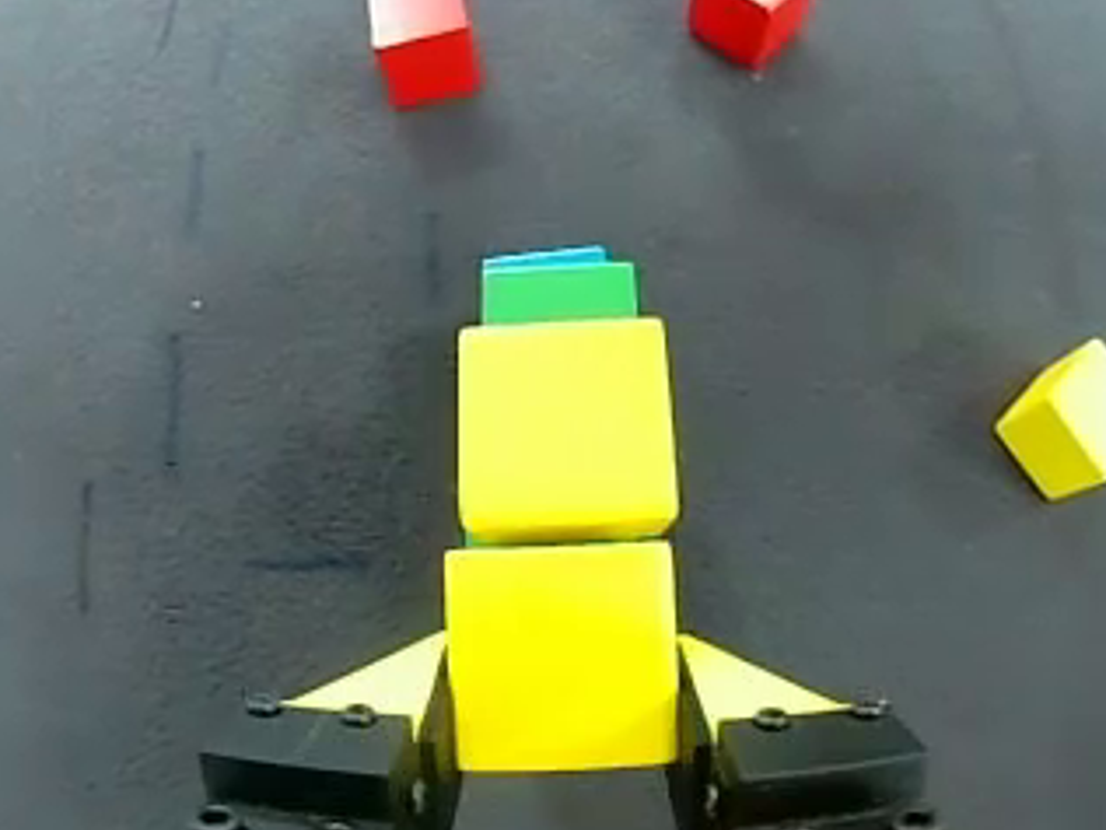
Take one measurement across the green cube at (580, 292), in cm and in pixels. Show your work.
Physical size ≈ 2.9 cm
Edges: (483, 297), (633, 290)
Size in the image = √((633 - 483)² + (297 - 290)²) = 150 px
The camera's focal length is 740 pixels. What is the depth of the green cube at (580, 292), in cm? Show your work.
Distance = focal length × physical size / size in the image = 740 × 2.9 / 150 = 14.3 cm
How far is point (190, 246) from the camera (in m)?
0.219
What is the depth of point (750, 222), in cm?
21.4
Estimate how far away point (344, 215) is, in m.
0.220
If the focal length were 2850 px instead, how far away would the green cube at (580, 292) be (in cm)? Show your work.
Distance = focal length × physical size / size in the image = 2850 × 2.9 / 150 = 55.1 cm
